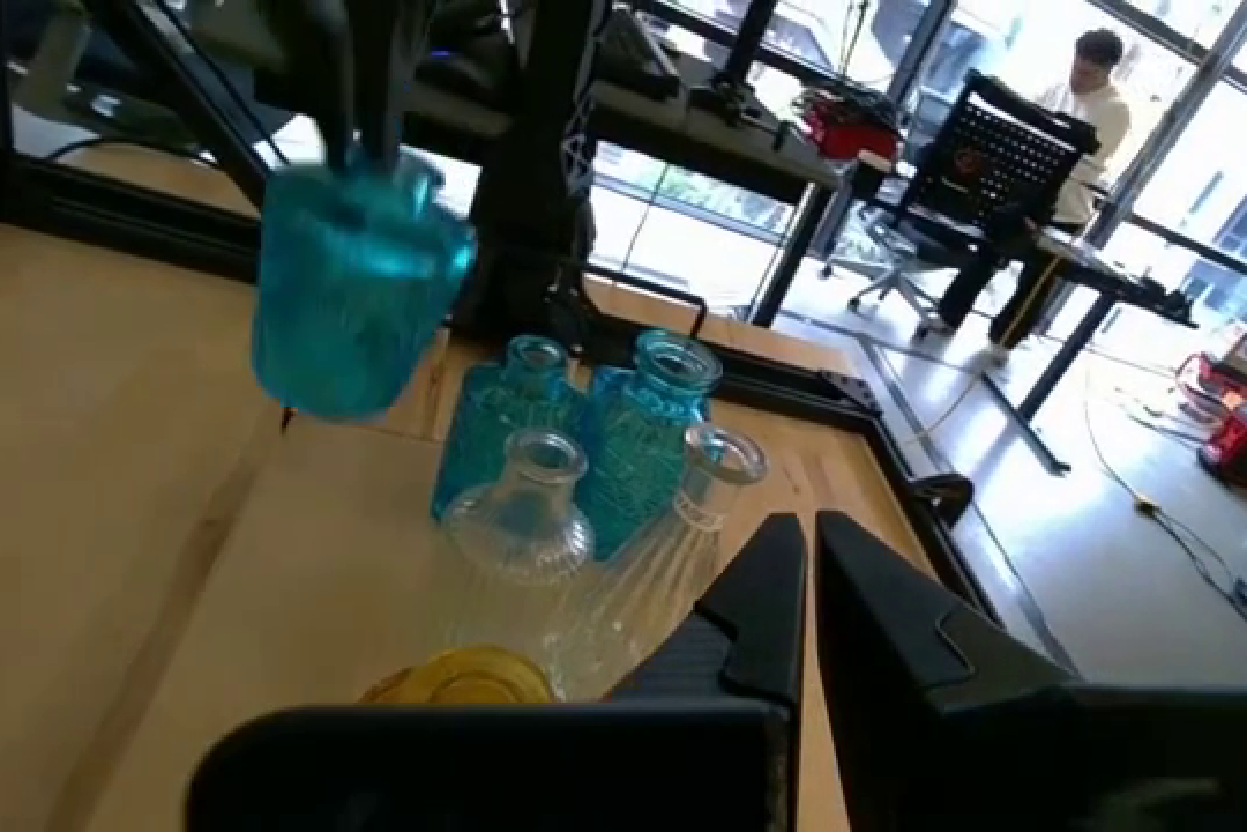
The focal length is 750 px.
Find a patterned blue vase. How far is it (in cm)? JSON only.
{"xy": [366, 246], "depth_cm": 25.1}
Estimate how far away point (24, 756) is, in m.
0.28
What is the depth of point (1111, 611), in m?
2.48
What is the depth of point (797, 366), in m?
0.81
